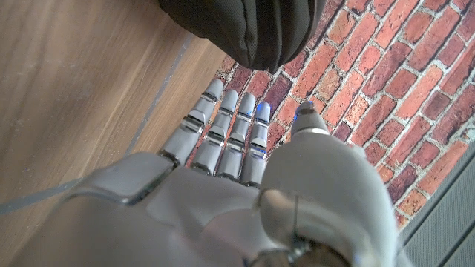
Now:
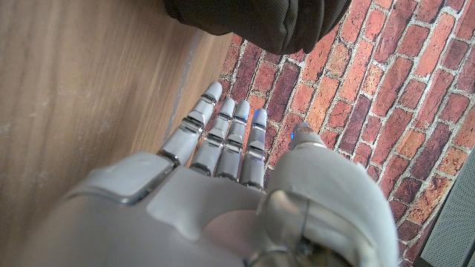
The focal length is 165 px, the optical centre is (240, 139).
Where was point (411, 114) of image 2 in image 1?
[385, 151]
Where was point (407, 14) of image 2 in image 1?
[400, 58]
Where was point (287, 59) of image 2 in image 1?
[282, 72]
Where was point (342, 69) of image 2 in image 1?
[330, 94]
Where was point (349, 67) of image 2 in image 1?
[338, 93]
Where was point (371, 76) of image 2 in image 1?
[356, 107]
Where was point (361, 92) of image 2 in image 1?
[343, 119]
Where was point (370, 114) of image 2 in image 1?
[349, 142]
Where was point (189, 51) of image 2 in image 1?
[183, 44]
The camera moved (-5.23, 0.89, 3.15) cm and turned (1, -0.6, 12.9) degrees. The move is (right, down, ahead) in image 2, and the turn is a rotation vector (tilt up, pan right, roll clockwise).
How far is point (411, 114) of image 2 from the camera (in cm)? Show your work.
In image 1: (385, 151)
Lens distortion: small
Without the rotation = (385, 151) rotated by (-1, 0.6, -12.9) degrees = (387, 121)
Shift in x = 387 - 411 = -24 px
Pixels from centre = 387 - 240 = 147 px
Depth = (focal length * move right - pixels from centre * move ahead) / shift = (165 * (-5.23) - 147 * 3.15) / (-24) = (-862.95 - 463.05) / (-24) = -1326 / (-24) = 55.2 cm
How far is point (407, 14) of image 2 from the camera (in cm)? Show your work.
In image 1: (400, 58)
Lens distortion: small, but non-square pixels can throw off triangulation
Estimated depth: about 51.8 cm
